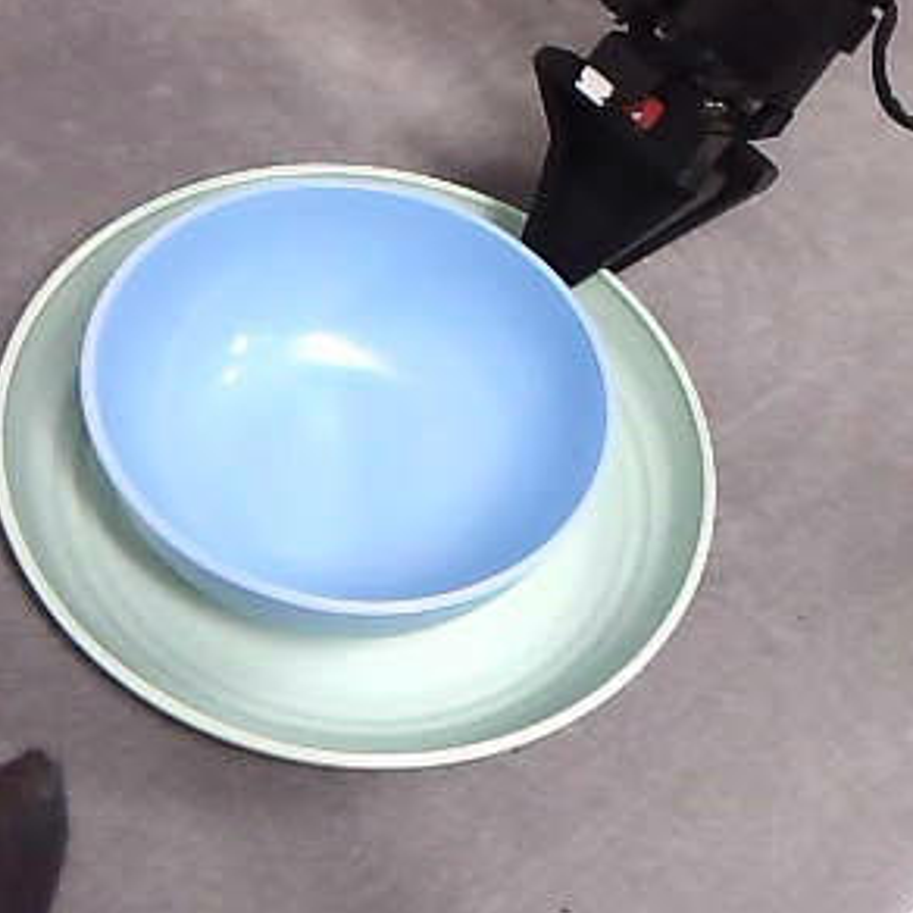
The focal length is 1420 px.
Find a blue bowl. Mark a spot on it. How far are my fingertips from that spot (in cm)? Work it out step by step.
Where the fingertips would meet: at (607, 783), depth ≈ 12.3 cm
Blue bowl: at (345, 386), depth ≈ 42.3 cm
Ahead = object depth - fingertip depth = 42.3 - 12.3 = 30.0 cm
Right of the fingertips ≈ -7.6 cm
Down from the fingertips ≈ -4.6 cm
Total distance = sqrt(ahead^2 + right^2 + down^2) = sqrt(30.0^2 + (-7.6)^2 + (-4.6)^2) = 31.3 cm
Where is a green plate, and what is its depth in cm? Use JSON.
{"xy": [479, 683], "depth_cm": 38.4}
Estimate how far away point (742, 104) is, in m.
0.422
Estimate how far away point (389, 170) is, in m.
0.464
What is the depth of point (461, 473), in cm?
41.4
